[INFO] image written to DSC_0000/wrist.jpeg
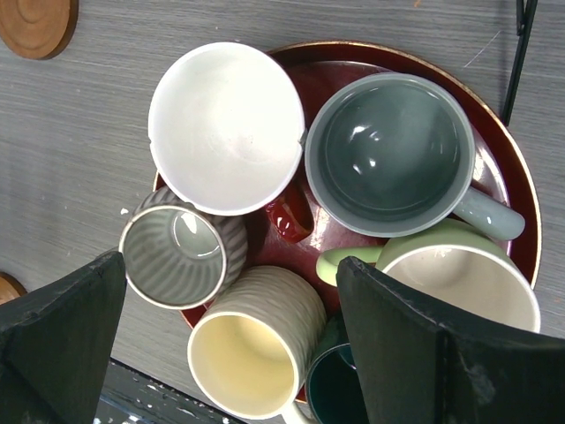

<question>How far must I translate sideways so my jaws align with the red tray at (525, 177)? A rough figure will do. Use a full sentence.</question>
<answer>Compared with the fingertips, the red tray at (525, 177) sits off to the side by 187 mm to the right.</answer>
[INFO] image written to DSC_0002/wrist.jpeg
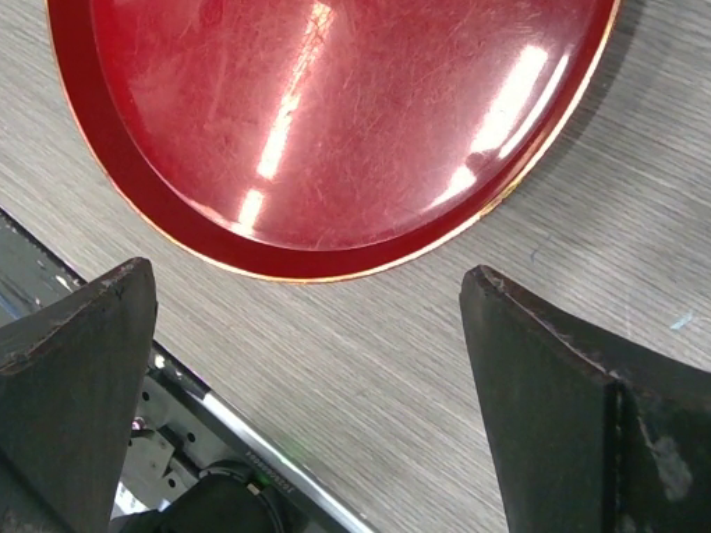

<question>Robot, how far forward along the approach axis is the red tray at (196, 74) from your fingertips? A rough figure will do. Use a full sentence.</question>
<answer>The approach-axis offset between the TCP and the red tray at (196, 74) is 185 mm.</answer>
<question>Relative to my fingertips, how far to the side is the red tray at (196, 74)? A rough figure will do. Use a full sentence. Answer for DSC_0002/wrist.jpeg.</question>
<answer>The lateral offset of the red tray at (196, 74) from the gripper fingertips is 64 mm to the left.</answer>
